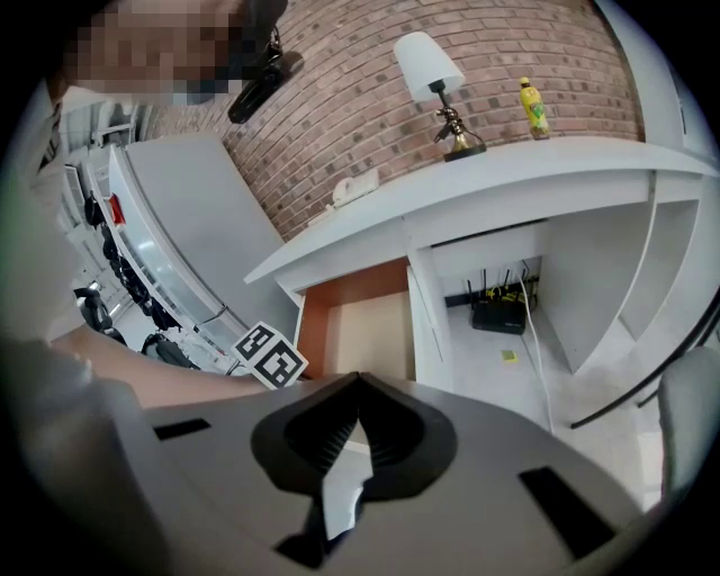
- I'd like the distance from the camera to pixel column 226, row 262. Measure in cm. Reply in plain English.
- The camera sees pixel column 226, row 262 at a depth of 59.3 centimeters.
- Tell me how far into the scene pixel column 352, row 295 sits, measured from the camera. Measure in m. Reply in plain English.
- The camera is separated from pixel column 352, row 295 by 0.430 meters.
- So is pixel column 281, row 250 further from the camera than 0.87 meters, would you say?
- No
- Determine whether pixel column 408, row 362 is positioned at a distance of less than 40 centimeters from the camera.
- Yes
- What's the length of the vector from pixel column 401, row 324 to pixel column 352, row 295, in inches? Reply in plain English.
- The distance separating pixel column 401, row 324 and pixel column 352, row 295 is roughly 5.5 inches.
